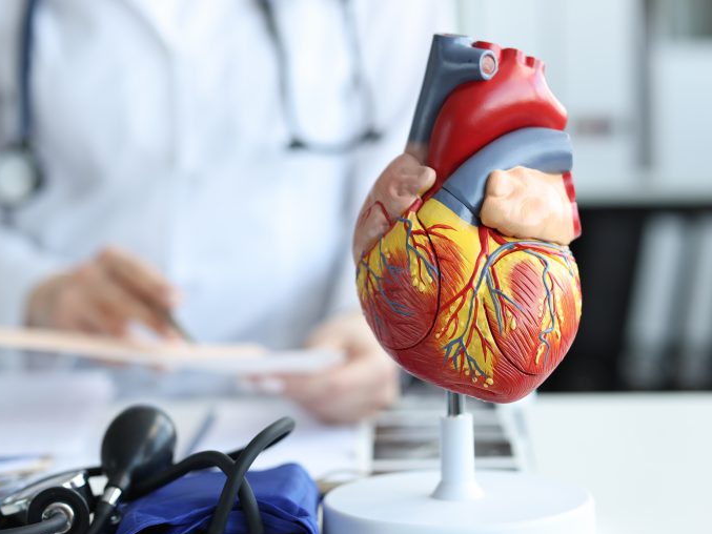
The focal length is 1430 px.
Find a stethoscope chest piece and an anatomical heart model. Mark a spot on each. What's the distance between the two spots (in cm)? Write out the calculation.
Stethoscope chest piece: pixel (14, 176), depth ≈ 98.8 cm
Anatomical heart model: pixel (476, 228), depth ≈ 55.6 cm
Difference across the image ≈ 27.3 cm
Depth difference = 98.8 - 55.6 = 43.2 cm
Total distance = √(difference across the image² + depth difference²) = √(27.3² + 43.2²) = 51.1 cm
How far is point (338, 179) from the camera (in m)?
1.01
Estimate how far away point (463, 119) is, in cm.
56.3
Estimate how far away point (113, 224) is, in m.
0.99
